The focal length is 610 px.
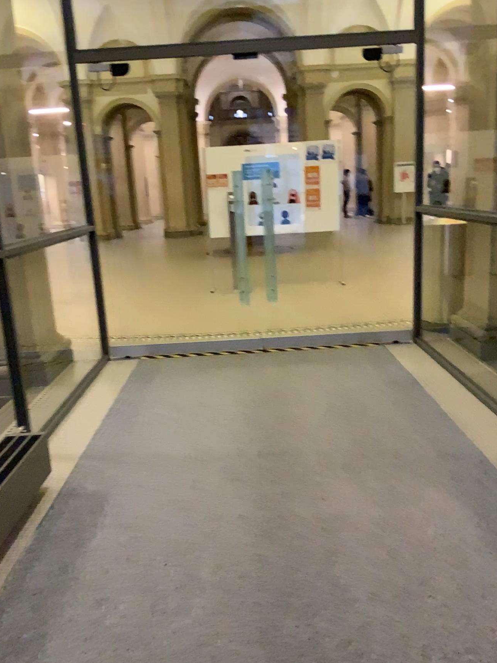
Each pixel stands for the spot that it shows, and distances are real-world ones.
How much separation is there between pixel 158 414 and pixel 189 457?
2.28ft

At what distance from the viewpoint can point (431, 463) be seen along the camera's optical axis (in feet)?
9.95

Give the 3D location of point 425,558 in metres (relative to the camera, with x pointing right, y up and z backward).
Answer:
(0.66, -0.84, -2.28)

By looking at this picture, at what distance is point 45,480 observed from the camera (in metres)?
3.04

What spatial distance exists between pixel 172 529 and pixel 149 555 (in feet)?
0.63

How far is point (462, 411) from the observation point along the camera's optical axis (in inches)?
144

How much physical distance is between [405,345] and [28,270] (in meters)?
3.04

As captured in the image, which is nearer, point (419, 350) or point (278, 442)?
point (278, 442)

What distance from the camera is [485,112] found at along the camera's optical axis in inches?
176

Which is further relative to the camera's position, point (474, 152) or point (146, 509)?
point (474, 152)

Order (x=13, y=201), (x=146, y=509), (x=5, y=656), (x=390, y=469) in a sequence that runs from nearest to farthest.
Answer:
(x=5, y=656)
(x=146, y=509)
(x=390, y=469)
(x=13, y=201)

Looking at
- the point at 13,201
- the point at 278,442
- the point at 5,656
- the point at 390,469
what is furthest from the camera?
the point at 13,201

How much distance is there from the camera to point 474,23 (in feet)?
14.3

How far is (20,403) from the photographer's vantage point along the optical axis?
145 inches

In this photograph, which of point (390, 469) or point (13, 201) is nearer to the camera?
point (390, 469)

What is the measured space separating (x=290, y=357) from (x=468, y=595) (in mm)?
2928

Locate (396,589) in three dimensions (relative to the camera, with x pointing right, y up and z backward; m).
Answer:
(0.51, -0.89, -2.12)

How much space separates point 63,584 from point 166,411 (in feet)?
5.72

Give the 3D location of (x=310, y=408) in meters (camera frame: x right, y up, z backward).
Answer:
(0.39, -0.49, -3.85)

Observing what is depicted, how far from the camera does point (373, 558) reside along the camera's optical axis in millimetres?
2299

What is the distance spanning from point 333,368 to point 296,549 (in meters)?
2.30

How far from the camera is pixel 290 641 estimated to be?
1.90 metres

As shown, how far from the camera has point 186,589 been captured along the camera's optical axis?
85.9 inches
